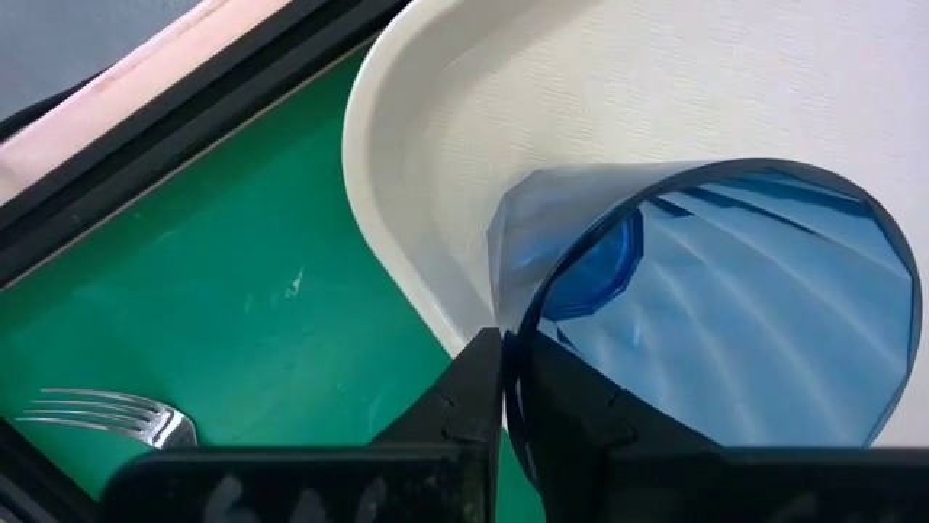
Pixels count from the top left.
**Say the move that gets the fingers lined up with the silver fork @ <127, 414>. Tell me briefly.**
Translate 17.6 cm left and 8.9 cm down.

**Forward distance along the approach axis, fingertips to the silver fork @ <127, 414>? Tell me briefly.**
9.0 cm more.

